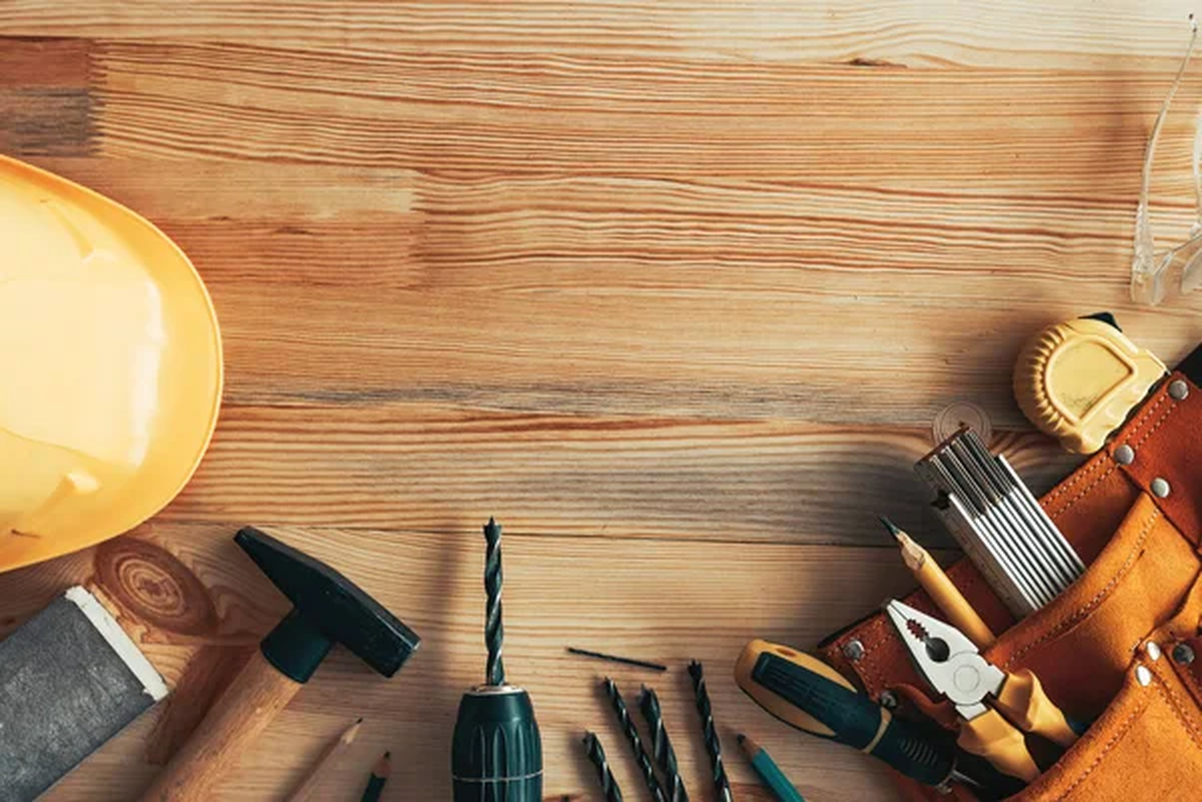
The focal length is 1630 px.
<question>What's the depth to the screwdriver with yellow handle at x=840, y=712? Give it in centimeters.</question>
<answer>79.8 centimeters</answer>
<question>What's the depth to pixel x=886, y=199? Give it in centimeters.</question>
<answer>86.5 centimeters</answer>
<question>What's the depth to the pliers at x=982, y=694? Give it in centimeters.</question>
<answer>78.6 centimeters</answer>
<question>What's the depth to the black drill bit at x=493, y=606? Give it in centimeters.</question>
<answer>83.1 centimeters</answer>
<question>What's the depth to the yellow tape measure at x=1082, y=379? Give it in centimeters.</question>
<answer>83.8 centimeters</answer>
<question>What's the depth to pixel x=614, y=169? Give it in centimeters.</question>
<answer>86.4 centimeters</answer>
